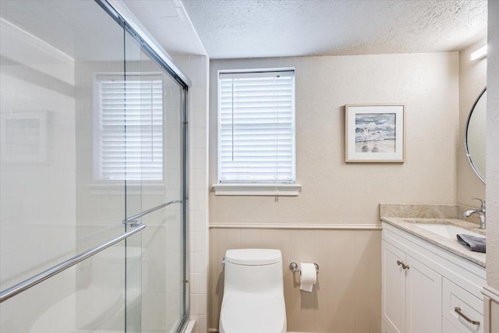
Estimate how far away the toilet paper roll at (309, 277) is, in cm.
172.0
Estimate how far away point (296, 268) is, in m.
1.82
